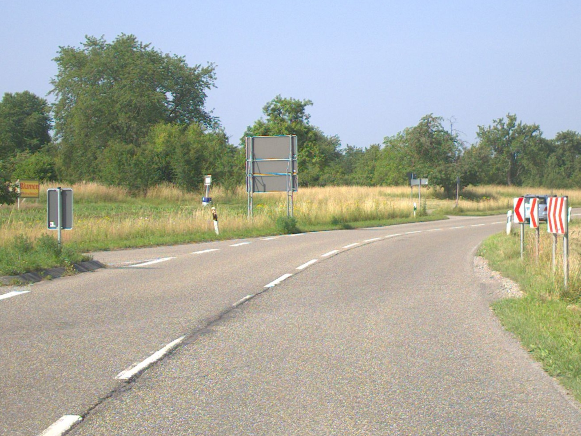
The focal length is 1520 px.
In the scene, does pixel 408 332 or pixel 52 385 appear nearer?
pixel 52 385

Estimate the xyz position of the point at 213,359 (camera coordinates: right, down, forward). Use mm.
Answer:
(-708, 1302, 14099)

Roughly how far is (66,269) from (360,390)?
15.1 metres

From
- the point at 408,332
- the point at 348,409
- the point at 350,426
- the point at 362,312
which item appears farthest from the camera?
the point at 362,312

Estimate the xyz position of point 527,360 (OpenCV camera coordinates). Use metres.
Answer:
(2.24, 1.33, 14.36)

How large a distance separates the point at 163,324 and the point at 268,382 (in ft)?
18.3

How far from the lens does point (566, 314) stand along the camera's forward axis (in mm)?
18842

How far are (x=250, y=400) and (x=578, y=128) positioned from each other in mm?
8187

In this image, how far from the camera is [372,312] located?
20.1 m

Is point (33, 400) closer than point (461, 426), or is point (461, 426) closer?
point (461, 426)

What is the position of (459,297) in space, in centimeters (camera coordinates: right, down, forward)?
(261, 122, 2352)

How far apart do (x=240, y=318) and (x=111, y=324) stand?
6.22ft

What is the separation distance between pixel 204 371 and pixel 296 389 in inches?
54.7

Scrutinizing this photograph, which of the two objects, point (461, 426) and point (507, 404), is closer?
point (461, 426)

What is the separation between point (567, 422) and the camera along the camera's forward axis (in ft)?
34.1

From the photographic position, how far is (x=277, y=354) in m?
14.7

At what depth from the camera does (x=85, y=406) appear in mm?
10980

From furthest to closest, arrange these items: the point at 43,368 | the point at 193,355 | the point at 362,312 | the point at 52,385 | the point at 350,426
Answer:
the point at 362,312
the point at 193,355
the point at 43,368
the point at 52,385
the point at 350,426

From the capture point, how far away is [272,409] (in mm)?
10874

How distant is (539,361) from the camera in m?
14.2

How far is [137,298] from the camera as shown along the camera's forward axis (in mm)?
21897

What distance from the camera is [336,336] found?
55.0ft

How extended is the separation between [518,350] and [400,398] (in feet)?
13.4
